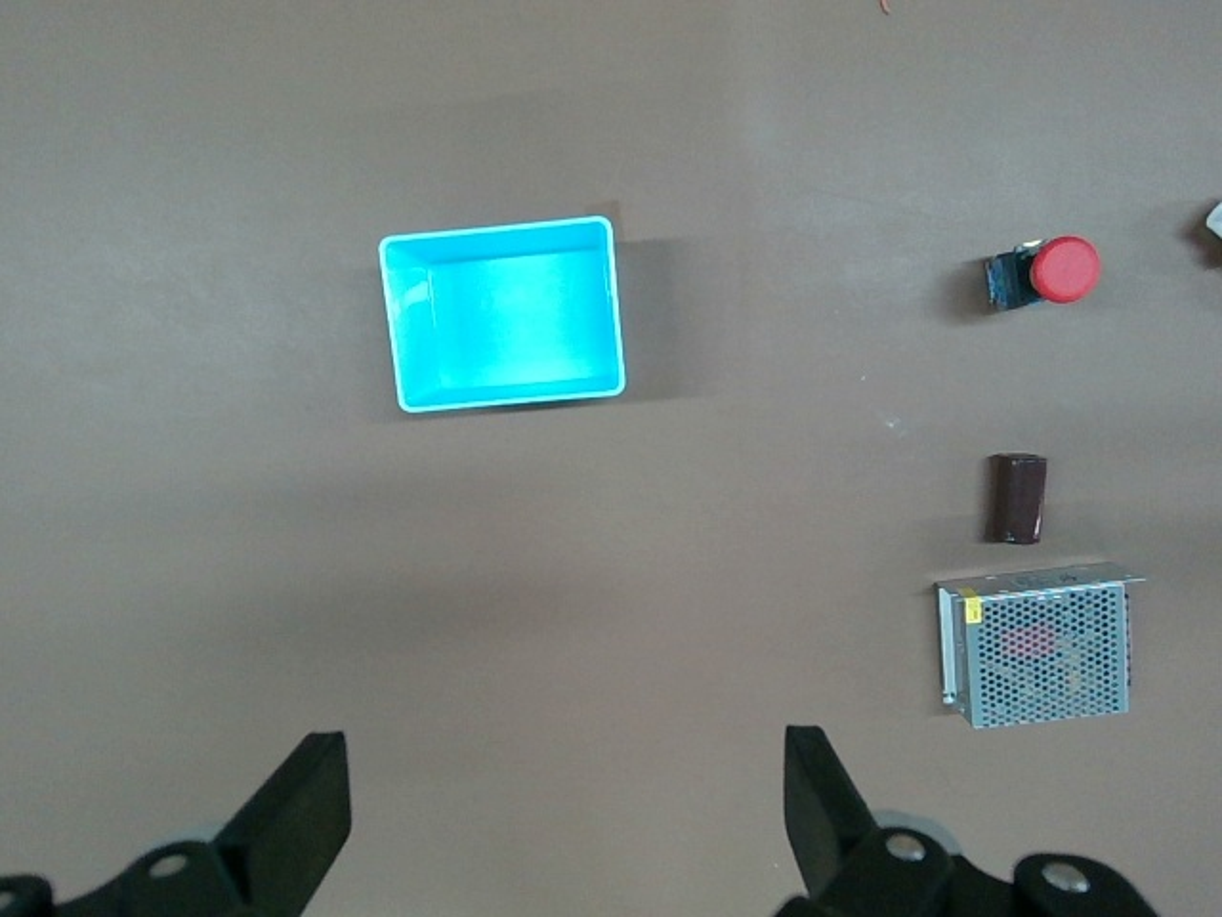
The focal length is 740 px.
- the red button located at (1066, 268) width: 40 millimetres
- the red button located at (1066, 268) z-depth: 437 millimetres
